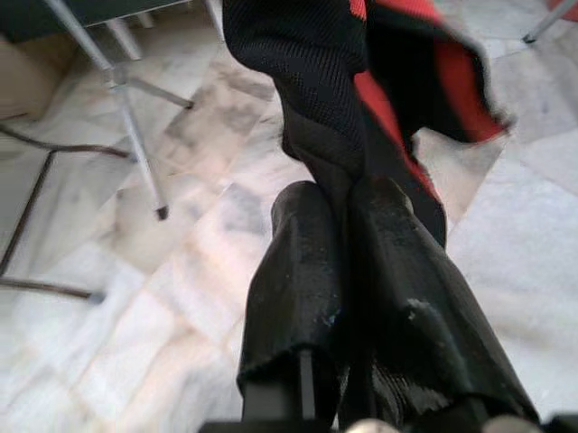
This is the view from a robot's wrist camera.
whether the spot at <342, 105> is farther from the viewer than the spot at <140, 231>
Write 1 for yes and 0 for no.
Answer:
0
How far apart are the spot at <140, 231> and the spot at <342, 105> in real space, point to point? Tell me briefly.
Answer:
Roughly 95.6 centimeters.
How far off is the spot at <452, 175> from the spot at <486, 262>? Tell me briefly.
Answer:
It comes to 21.7 centimeters.
From this vantage point, how far off is the spot at <11, 389>? Tell me briefly.
Answer:
80.7 centimeters or so.
the spot at <452, 175> or the spot at <486, 262> nearer to camera
Tell me briefly.
Answer:
The nearer one is the spot at <486, 262>.
Camera-to-spot at <20, 321> range? Tell me briefly.
Answer:
Somewhere near 88.2 centimeters.
Please determine how far apart the spot at <133, 301> and the spot at <11, 389> are. Tell me briefly.
Answer:
That's roughly 31.9 centimeters.
